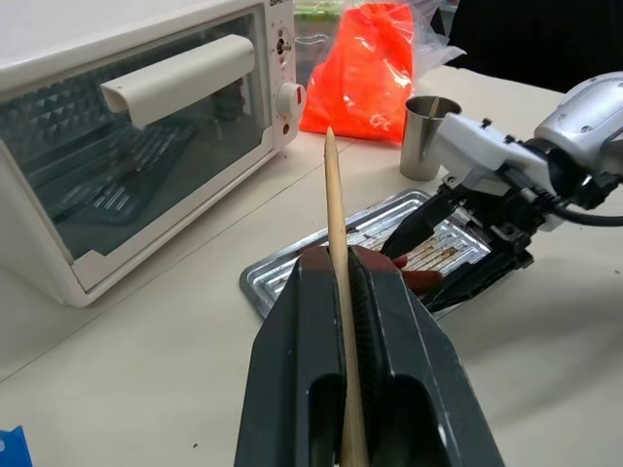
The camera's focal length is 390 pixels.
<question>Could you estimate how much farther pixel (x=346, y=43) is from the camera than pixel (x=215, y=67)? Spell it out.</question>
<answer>twenty-four centimetres</answer>
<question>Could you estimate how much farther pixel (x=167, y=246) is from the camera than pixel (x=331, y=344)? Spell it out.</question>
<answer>thirty-one centimetres</answer>
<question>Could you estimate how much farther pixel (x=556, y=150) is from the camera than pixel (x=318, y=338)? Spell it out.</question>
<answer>nineteen centimetres</answer>
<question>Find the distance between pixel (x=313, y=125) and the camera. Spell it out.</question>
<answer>fifty-five centimetres</answer>
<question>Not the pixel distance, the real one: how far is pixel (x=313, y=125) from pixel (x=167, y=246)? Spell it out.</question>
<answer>twenty-eight centimetres</answer>
